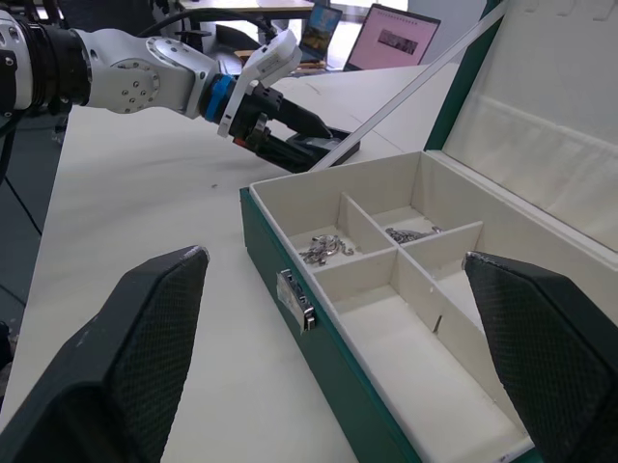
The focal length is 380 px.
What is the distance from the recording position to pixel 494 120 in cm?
30.2

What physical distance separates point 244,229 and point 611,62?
10.69 inches

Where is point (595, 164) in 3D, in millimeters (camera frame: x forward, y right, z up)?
(245, 191, 45)

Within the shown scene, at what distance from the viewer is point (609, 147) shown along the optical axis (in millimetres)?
238

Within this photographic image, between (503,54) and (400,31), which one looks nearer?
(503,54)

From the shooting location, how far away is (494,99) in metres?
0.30

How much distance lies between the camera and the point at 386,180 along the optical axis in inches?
12.79

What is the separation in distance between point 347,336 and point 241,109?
0.26 metres

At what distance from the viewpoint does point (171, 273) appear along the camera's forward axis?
7.4cm

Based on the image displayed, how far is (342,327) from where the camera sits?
0.17 m

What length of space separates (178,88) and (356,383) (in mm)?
314

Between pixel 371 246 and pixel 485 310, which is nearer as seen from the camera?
pixel 485 310

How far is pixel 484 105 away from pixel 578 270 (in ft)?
0.49

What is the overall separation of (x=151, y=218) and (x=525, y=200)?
31.6 centimetres

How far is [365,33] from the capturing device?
127.3cm

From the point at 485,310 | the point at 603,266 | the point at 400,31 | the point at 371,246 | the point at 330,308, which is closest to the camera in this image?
the point at 485,310

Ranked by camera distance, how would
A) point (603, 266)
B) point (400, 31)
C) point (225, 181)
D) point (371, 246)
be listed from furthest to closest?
point (400, 31)
point (225, 181)
point (371, 246)
point (603, 266)

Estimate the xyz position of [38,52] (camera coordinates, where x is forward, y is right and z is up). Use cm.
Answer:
(27.5, -19.9, 13.4)

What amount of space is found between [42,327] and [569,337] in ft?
0.95

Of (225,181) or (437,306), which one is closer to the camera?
(437,306)

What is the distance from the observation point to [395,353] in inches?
9.09

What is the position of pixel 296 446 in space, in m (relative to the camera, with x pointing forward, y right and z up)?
(0.193, -0.005, -0.110)

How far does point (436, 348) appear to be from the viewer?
234 millimetres
